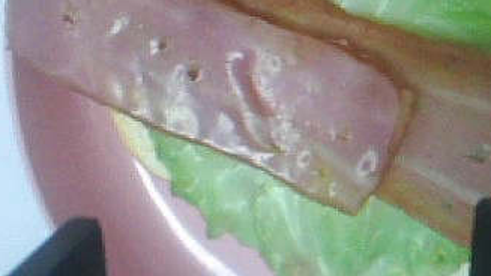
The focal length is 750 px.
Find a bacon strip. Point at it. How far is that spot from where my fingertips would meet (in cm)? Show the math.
Where the fingertips would meet: pixel (274, 263), depth ~ 12.0 cm
Bacon strip: pixel (150, 47), depth ~ 21.2 cm
Forward = object depth - fingertip depth = 21.2 - 12.0 = 9.2 cm
Right of the fingertips ~ -3.5 cm
Down from the fingertips ~ -3.7 cm
Total distance = sqrt(forward**2 + right**2 + down**2) = sqrt(9.2**2 + (-3.5)**2 + (-3.7)**2) = 10.5 cm
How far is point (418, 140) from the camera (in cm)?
19.1
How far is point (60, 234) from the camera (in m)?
0.121
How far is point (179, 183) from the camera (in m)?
0.229
